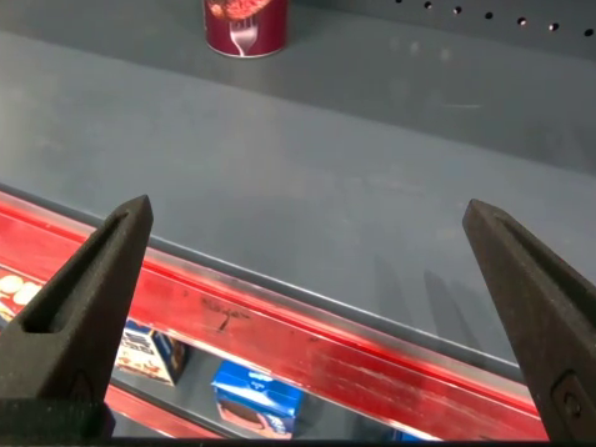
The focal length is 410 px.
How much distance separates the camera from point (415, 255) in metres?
0.198

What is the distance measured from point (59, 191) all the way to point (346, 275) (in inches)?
6.11

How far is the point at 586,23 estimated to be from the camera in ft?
1.075

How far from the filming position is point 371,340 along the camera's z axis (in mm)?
172

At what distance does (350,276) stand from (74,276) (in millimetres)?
126

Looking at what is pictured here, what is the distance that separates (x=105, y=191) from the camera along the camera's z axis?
0.695 ft

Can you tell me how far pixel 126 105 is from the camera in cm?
26.0

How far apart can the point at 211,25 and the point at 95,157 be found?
13.4cm

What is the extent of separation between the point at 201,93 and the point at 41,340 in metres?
0.230

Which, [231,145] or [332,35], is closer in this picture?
[231,145]

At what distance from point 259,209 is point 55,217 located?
0.328ft

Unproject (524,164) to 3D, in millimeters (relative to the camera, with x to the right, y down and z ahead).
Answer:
(131, -34, 241)

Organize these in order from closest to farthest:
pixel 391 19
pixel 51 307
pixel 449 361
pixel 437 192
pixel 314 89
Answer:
pixel 51 307, pixel 449 361, pixel 437 192, pixel 314 89, pixel 391 19

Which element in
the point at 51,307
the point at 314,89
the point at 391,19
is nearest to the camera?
the point at 51,307

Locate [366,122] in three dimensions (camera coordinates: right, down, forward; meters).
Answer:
(0.043, -0.063, 0.260)

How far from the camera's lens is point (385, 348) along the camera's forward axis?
17.0 centimetres

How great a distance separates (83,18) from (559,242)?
1.232ft

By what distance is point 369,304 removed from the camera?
180mm

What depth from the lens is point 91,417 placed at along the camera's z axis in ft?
0.204

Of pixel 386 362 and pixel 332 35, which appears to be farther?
pixel 332 35

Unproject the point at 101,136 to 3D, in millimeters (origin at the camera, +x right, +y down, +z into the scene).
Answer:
(-117, -52, 239)

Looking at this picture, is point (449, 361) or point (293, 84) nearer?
point (449, 361)

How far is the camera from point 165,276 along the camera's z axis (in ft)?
0.634
